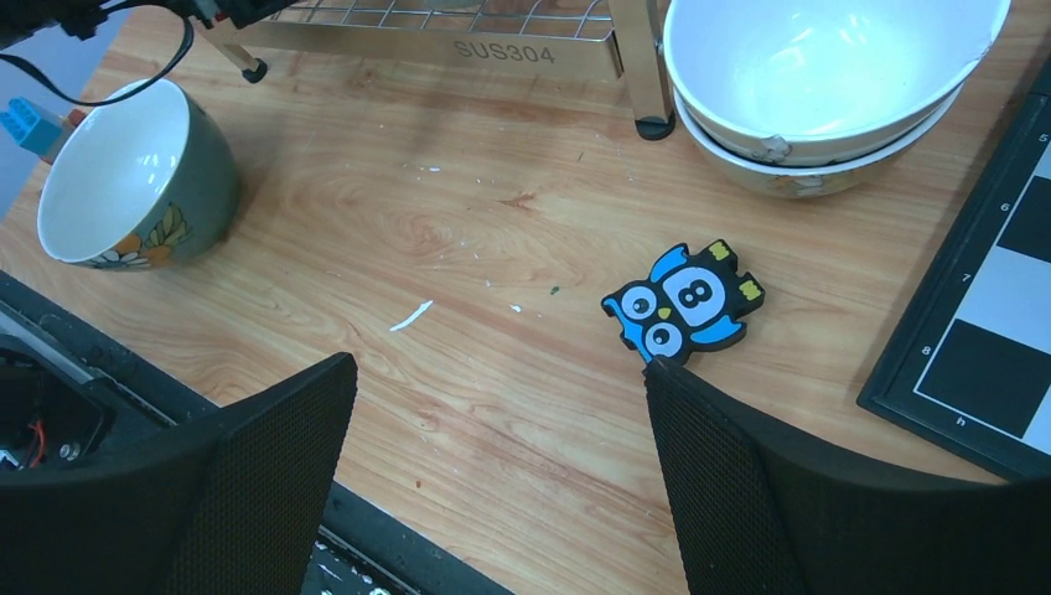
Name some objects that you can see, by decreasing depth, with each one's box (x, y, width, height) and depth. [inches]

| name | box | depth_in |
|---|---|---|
| white ceramic bowl | [37, 79, 203, 192] | 18.0 |
| blue owl toy | [602, 240, 163, 124] | 10.3 |
| white ceramic bowl | [663, 0, 347, 166] | 10.1 |
| metal wire rack | [201, 0, 473, 139] | 10.1 |
| white ceramic bowl | [674, 88, 287, 110] | 9.1 |
| black and white chessboard | [858, 61, 193, 417] | 8.3 |

